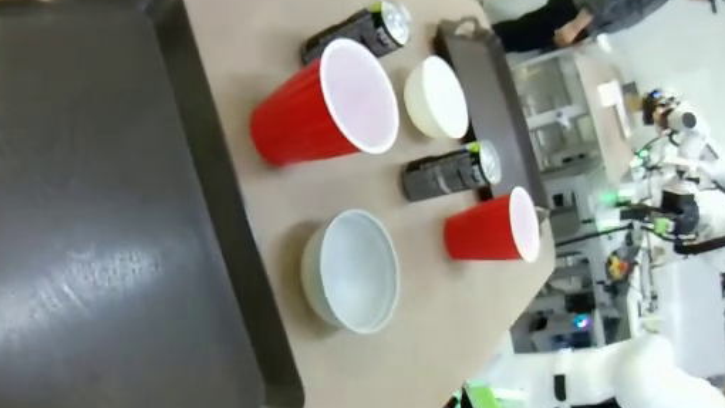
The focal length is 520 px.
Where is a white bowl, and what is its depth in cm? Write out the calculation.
Location: (350, 266)
Endpoints: (350, 211), (350, 329)
Span in the image = 329 - 211 = 118 px
Physical span: about 10.8 cm
Distance from the camera = focal length * physical span / span in the image = 520 * 10.8 / 118 = 47.6 cm
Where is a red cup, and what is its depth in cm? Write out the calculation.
Location: (353, 98)
Endpoints: (255, 109), (393, 91)
Span in the image = sqrt((393 - 255)^2 + (109 - 91)^2) = 139 px
Physical span: about 12.3 cm
Distance from the camera = focal length * physical span / span in the image = 520 * 12.3 / 139 = 46.0 cm
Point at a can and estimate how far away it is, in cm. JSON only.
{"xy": [381, 27], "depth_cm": 45.1}
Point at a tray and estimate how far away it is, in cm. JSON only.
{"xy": [63, 277], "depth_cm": 30.8}
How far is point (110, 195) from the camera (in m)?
0.345
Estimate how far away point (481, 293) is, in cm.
73.7
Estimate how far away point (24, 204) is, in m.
0.298
